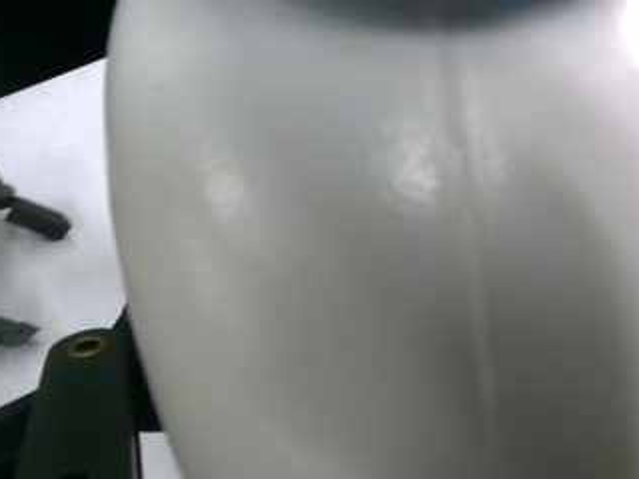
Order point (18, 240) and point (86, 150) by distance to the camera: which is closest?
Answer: Point (18, 240)
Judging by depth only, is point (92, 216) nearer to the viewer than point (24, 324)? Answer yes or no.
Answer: No
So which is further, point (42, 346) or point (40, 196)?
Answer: Point (40, 196)
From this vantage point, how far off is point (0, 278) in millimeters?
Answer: 290mm
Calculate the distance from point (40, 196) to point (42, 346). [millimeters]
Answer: 133mm
